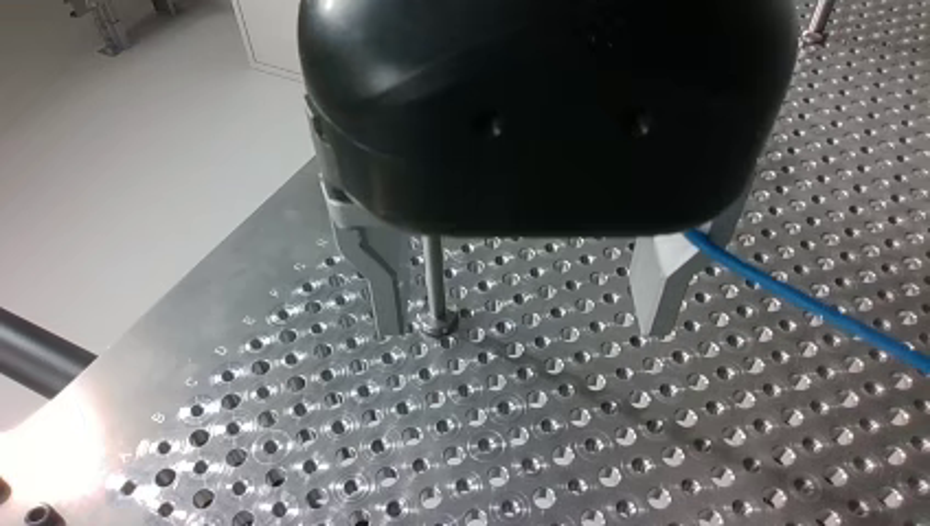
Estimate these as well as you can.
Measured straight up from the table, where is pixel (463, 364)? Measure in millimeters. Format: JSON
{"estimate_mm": 0}
